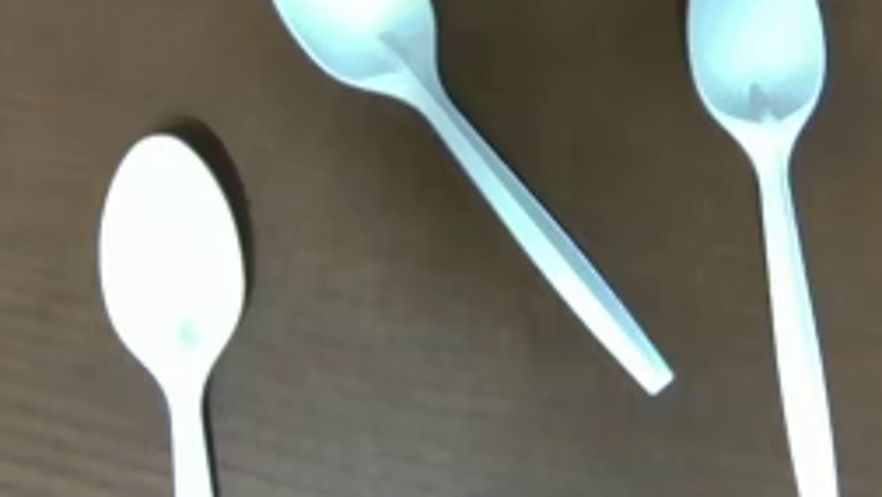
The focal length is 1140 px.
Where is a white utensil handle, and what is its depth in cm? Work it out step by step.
Location: (554, 253)
Opposite edges: (419, 88), (663, 386)
Size in pixels = √((663 - 419)² + (386 - 88)²) = 385 px
True size ≈ 10.4 cm
Depth = focal length × true size / size in pixels = 1140 × 10.4 / 385 = 30.8 cm
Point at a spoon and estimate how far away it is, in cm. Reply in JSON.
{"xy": [754, 12], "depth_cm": 31.2}
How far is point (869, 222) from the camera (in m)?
0.313
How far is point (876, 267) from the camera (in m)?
0.311
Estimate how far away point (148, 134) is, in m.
0.320
